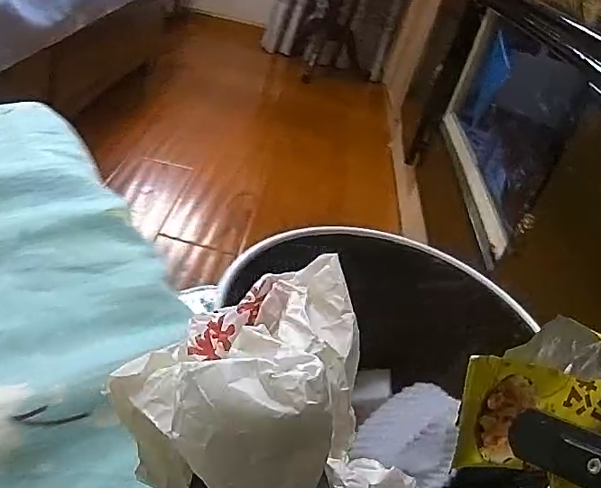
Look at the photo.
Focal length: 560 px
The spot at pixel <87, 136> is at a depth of 1.35 meters.
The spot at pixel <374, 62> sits 2.40 meters from the camera.
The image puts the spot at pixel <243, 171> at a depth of 1.40 meters.
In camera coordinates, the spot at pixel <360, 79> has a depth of 2.37 meters.
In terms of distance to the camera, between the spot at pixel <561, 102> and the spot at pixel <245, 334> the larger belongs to the spot at pixel <561, 102>.
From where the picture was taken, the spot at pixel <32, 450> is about 0.16 meters away.
